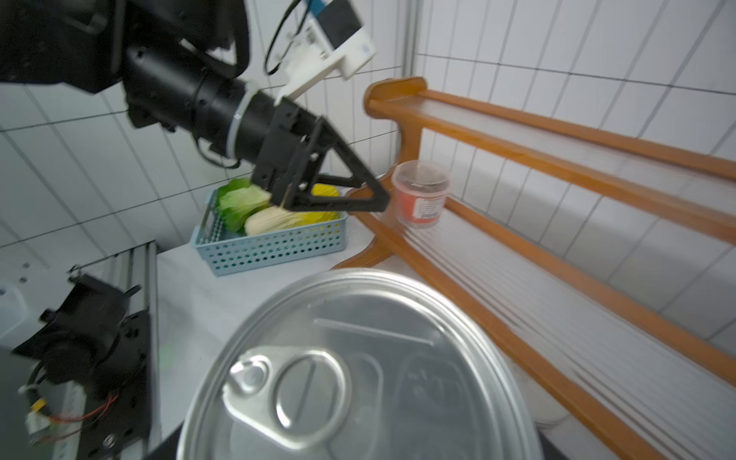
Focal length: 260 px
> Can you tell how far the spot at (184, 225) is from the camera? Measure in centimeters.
roughly 60.6 cm
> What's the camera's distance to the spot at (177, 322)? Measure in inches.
roughly 17.3 in
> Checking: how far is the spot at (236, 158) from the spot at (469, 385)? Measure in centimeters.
roughly 21.6 cm
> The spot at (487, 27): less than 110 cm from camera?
yes
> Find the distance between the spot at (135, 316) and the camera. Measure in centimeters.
roughly 44.0 cm
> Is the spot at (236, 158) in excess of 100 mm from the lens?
yes
